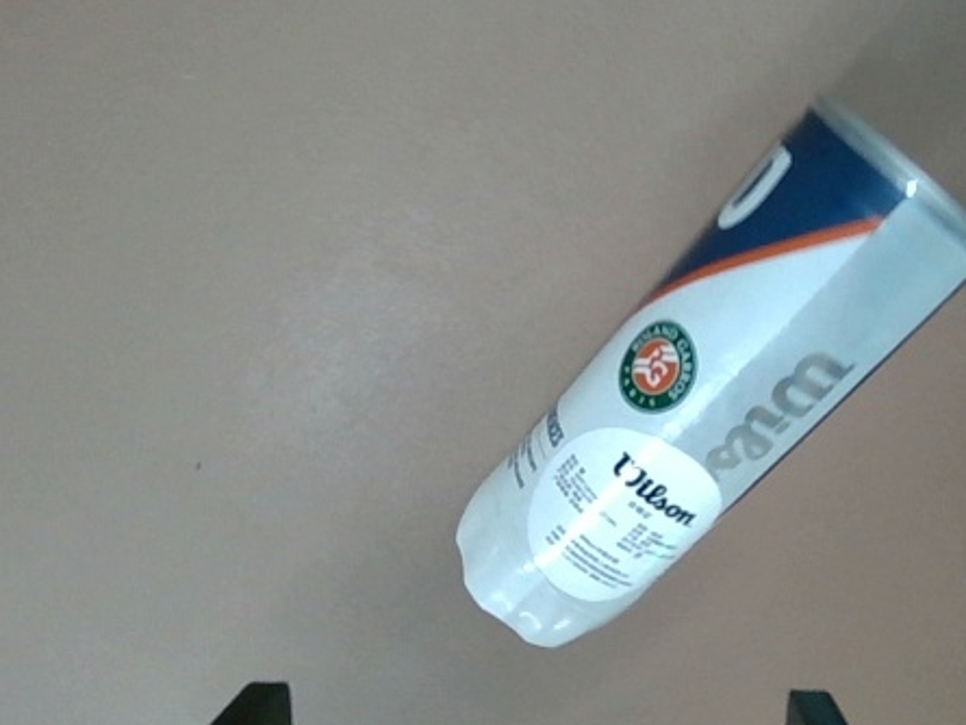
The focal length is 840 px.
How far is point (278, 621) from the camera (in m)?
0.423
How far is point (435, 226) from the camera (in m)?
0.329
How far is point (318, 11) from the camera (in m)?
0.302
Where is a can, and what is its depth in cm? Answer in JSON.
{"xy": [834, 248], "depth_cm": 24.0}
